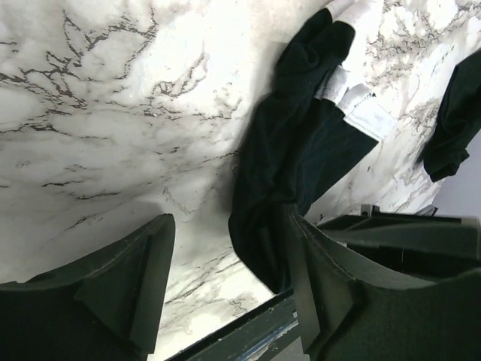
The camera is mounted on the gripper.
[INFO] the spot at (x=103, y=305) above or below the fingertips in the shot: Below.
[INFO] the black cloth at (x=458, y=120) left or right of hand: Right.
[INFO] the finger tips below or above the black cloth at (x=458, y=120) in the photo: Below.
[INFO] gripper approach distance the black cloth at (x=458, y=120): 23.1 centimetres.
